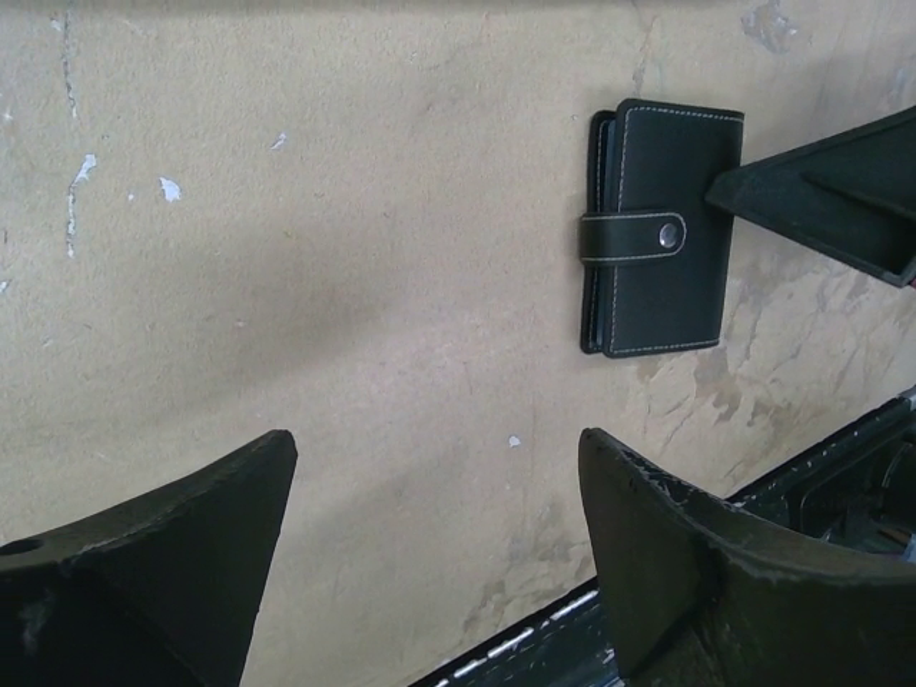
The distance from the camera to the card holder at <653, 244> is 23 centimetres.
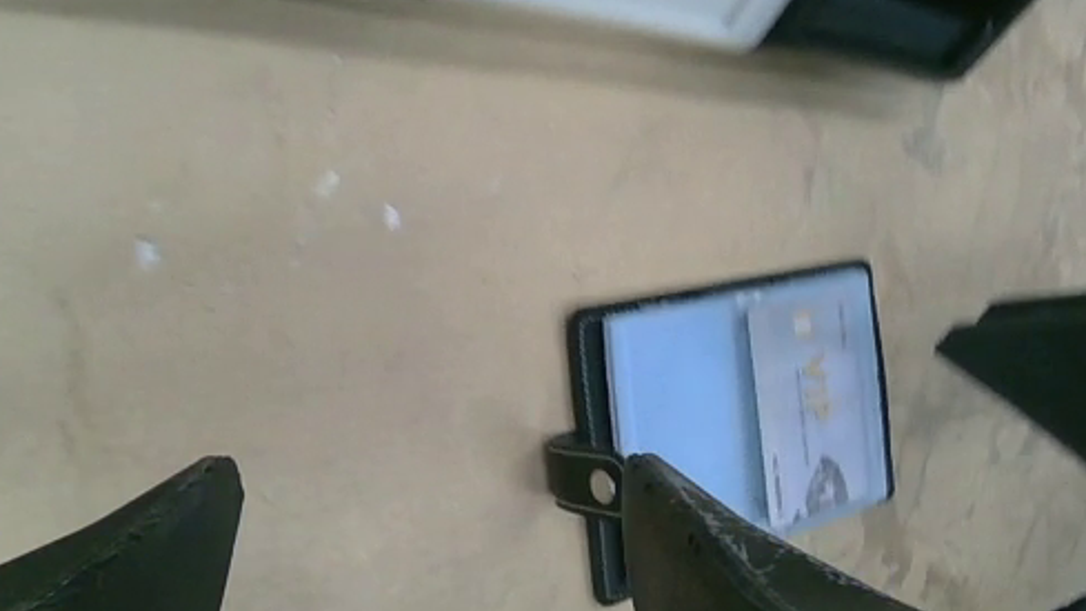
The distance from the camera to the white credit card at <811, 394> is 34 centimetres.
